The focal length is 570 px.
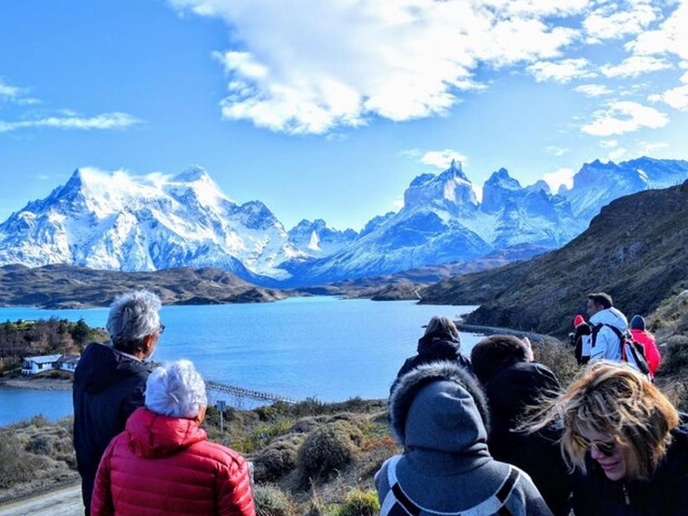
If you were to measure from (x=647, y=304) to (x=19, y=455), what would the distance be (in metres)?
35.8

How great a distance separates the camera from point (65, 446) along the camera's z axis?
18.4 metres

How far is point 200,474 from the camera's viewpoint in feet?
7.66

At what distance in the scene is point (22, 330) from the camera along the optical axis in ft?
197

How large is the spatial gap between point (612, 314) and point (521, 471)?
4.24m

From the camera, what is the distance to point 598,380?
1.97m

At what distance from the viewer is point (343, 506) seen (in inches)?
257

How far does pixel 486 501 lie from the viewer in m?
1.87

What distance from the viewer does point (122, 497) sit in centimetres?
241

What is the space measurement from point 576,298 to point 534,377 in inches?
2205

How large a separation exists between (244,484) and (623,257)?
62.4 m

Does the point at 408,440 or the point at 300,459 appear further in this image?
the point at 300,459

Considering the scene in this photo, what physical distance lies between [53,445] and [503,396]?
19.0m

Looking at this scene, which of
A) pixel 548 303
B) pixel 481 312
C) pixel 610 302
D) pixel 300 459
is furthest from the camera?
pixel 481 312

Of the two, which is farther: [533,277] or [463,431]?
[533,277]

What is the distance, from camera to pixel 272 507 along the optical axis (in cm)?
751

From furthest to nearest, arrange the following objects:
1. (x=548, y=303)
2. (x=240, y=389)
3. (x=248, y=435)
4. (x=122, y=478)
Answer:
(x=548, y=303), (x=240, y=389), (x=248, y=435), (x=122, y=478)

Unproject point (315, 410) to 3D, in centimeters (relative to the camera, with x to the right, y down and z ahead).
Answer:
(-114, 613, 2279)

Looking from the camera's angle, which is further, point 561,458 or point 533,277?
point 533,277

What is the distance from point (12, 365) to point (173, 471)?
6225cm

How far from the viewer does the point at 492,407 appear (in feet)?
9.62

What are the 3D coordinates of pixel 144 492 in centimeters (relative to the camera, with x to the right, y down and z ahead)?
(-83, 97, 235)

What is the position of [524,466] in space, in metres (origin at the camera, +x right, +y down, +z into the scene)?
(0.89, 1.03, 2.80)
